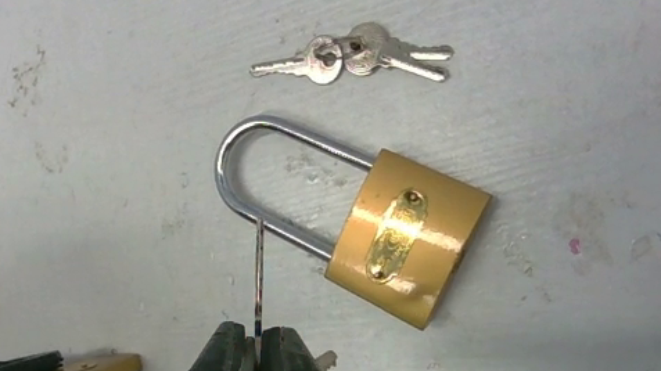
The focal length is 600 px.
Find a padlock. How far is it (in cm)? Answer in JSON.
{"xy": [392, 258], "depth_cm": 22.9}
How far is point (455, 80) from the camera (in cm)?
23.1
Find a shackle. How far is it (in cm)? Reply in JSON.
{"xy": [262, 122], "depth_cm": 26.2}
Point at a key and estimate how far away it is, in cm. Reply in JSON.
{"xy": [373, 50], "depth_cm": 24.3}
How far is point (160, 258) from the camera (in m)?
0.297
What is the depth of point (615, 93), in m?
0.207
